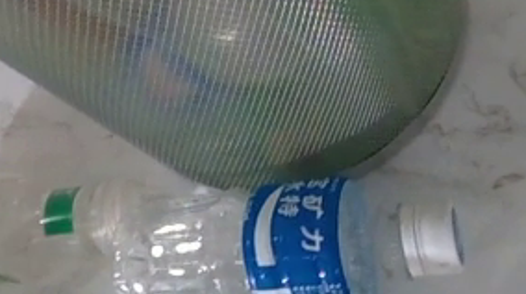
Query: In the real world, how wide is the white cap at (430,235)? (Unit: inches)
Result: I'd estimate 0.9in.
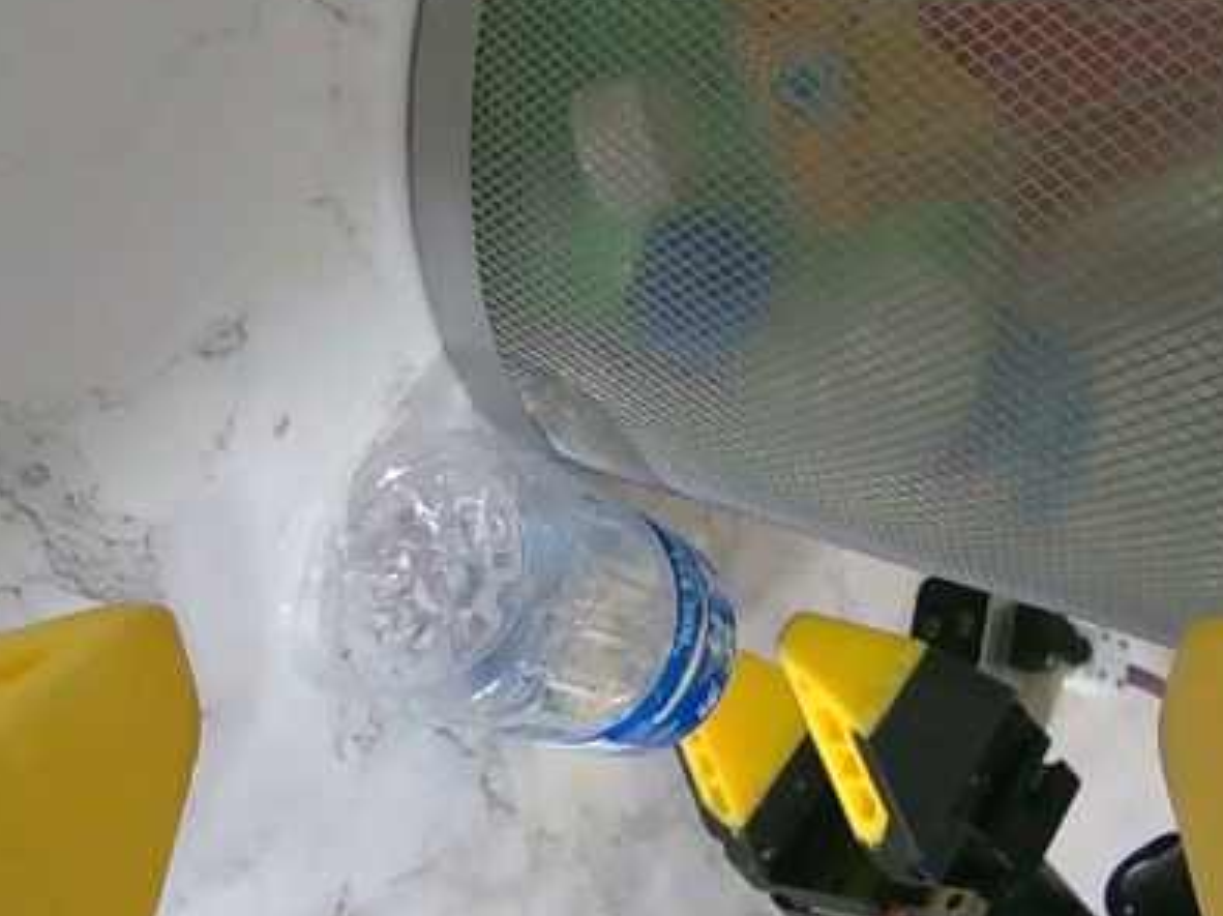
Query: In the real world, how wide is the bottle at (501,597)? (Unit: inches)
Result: I'd estimate 2.6in.
